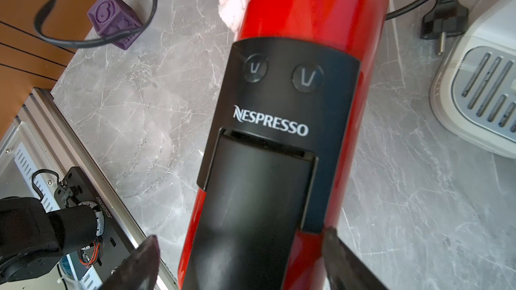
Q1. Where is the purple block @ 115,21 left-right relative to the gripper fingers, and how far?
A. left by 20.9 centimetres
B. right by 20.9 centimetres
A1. A.

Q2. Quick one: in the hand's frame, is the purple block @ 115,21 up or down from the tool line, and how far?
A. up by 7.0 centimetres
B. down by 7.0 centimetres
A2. A.

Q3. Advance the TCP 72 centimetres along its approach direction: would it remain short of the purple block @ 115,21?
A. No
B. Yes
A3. A.

